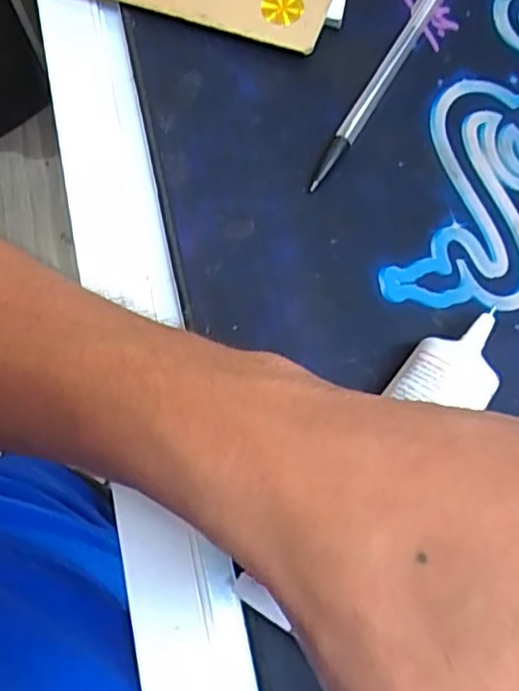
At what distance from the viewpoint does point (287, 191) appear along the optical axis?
0.277m

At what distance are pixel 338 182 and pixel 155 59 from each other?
10.3cm

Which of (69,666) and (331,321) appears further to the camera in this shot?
(331,321)

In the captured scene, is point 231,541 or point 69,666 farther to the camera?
point 69,666

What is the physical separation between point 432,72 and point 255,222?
0.359ft

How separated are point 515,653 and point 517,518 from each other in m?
0.024

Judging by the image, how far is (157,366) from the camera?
0.601ft

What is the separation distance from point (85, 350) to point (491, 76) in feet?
0.739

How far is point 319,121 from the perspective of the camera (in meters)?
0.283

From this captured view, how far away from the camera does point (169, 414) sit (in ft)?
0.569

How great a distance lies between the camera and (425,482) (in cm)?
15.0

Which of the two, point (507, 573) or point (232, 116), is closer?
point (507, 573)

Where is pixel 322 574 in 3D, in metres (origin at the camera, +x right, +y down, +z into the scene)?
(0.013, 0.048, 0.148)

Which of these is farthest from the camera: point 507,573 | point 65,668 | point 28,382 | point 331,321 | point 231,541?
point 331,321

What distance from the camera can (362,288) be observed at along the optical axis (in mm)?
270

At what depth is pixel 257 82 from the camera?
291 millimetres

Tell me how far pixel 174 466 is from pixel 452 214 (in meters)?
0.172

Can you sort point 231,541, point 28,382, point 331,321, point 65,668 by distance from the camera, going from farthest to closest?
point 331,321 > point 65,668 > point 28,382 > point 231,541

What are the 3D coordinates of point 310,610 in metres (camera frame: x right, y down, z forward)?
(0.011, 0.056, 0.150)

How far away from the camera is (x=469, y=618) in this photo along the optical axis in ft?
0.445

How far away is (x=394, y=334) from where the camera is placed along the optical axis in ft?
0.877

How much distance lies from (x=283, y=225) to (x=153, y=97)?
0.281 feet

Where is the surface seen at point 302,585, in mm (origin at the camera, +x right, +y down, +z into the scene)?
(9, 51, 151)
